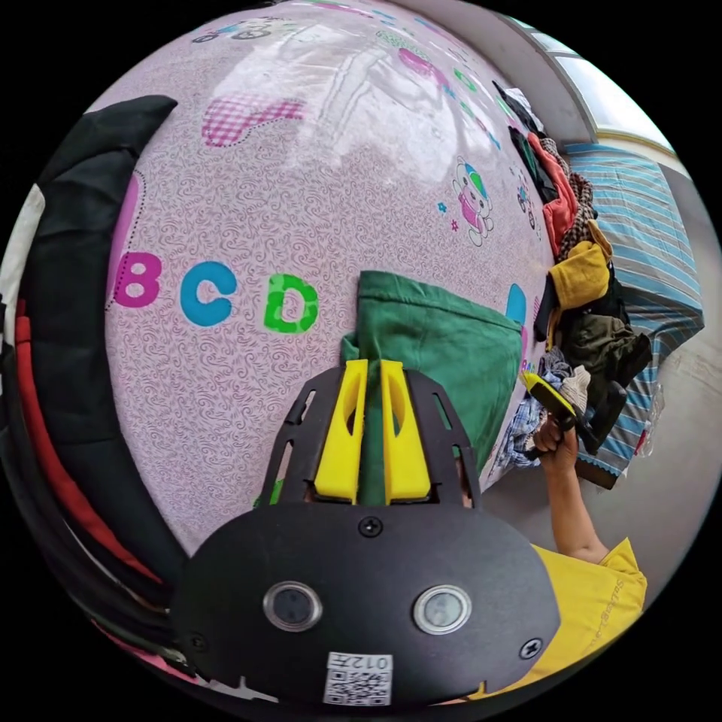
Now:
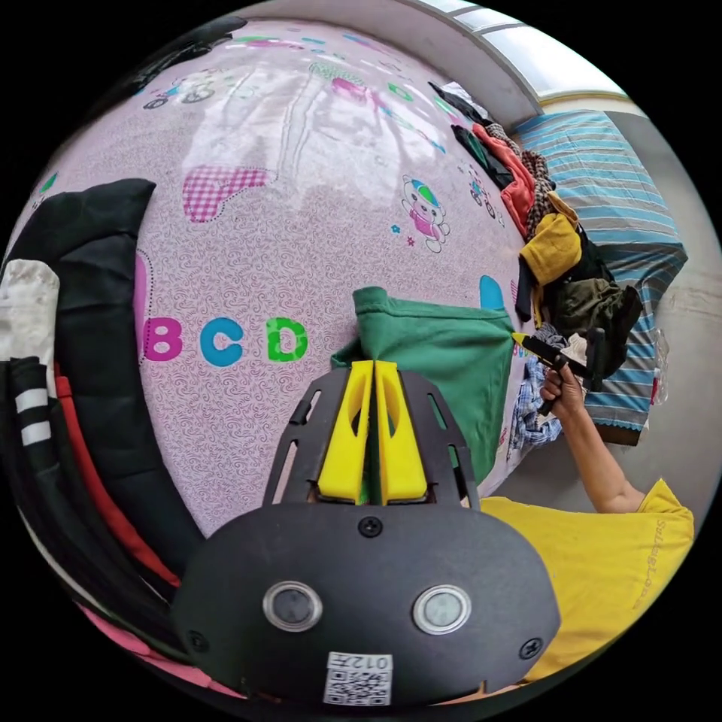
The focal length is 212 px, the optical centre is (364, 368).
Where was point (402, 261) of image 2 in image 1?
[443, 244]
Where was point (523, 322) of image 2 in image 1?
[536, 341]
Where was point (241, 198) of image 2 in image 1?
[273, 128]
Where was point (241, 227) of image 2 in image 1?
[264, 157]
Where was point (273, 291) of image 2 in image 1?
[286, 239]
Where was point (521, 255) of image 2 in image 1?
[550, 273]
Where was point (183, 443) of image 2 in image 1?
[145, 413]
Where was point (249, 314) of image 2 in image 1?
[249, 263]
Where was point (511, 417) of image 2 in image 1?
[504, 434]
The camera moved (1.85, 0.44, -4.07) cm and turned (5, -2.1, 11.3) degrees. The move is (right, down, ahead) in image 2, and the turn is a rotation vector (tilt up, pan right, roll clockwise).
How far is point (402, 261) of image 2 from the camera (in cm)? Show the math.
In image 1: (443, 244)
Lens distortion: too large to triangulate
Depth ≈ 25.4 cm
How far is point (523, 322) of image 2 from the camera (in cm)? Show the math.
In image 1: (536, 341)
Lens distortion: too large to triangulate
Depth ≈ 50.7 cm
